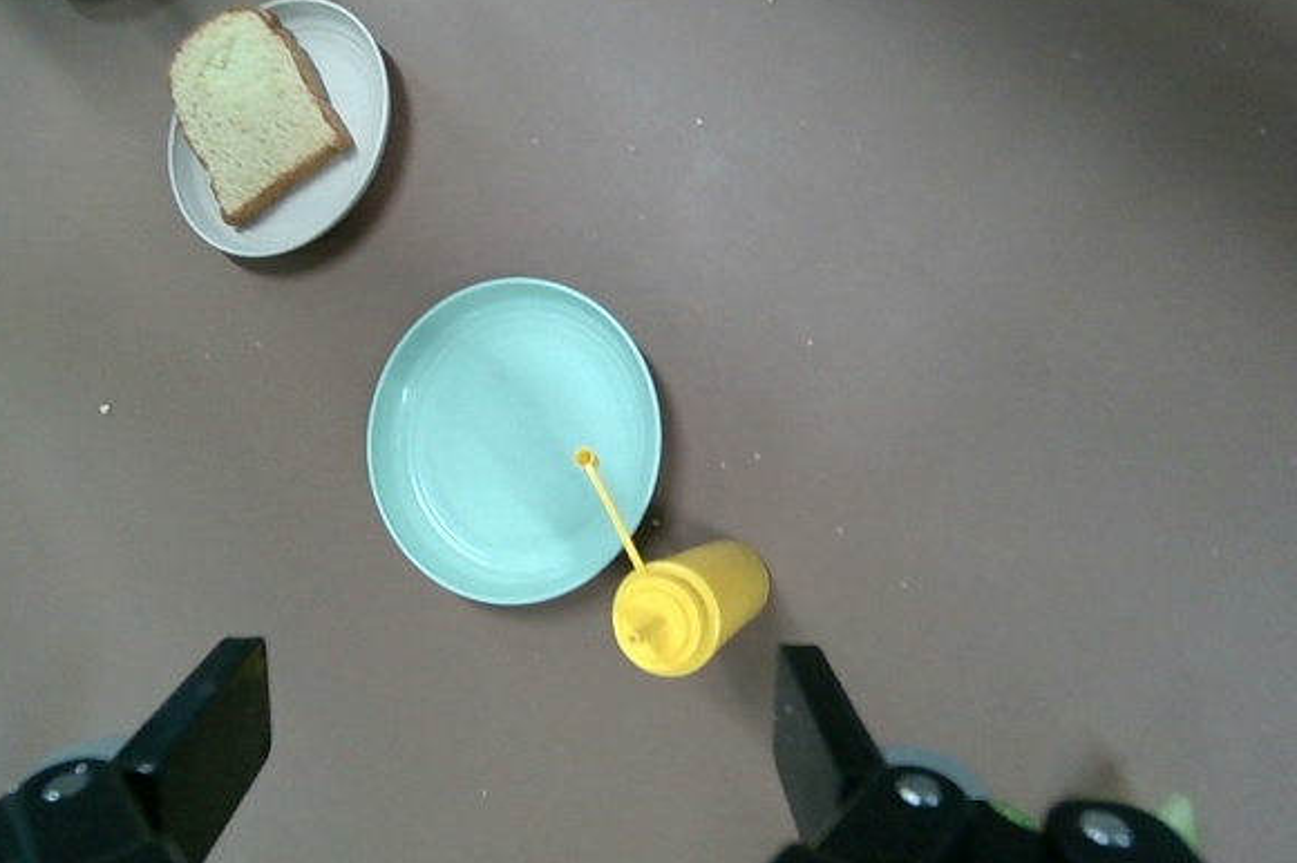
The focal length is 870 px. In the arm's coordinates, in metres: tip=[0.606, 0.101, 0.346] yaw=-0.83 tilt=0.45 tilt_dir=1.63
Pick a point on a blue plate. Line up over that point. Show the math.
Blue plate: pixel (515, 376)
Going straight down, the gripper lands at: (784, 546)
Gap right in the picture ≈ -0.163 m
Gap up in the picture ≈ 0.105 m
Picture right, in the arm's axes = (cos(yaw), sin(yaw)) = (cos(-0.83), sin(-0.83)) = (0.675, -0.738)
Picture up, in the arm's axes = (-sin(yaw), cos(yaw)) = (0.738, 0.675)
Move = gap right · picture right + gap up · picture up = -0.163 · (0.675, -0.738) + 0.105 · (0.738, 0.675) = (-0.033, 0.191) m
Target = tip + move = (0.606, 0.101) + (-0.033, 0.191) = (0.573, 0.292) m
Length of the move = √((-0.033)² + 0.191²) = 0.194 m
Lined up already (within 0.02 m)? 0.194 ≥ 0.02, so no
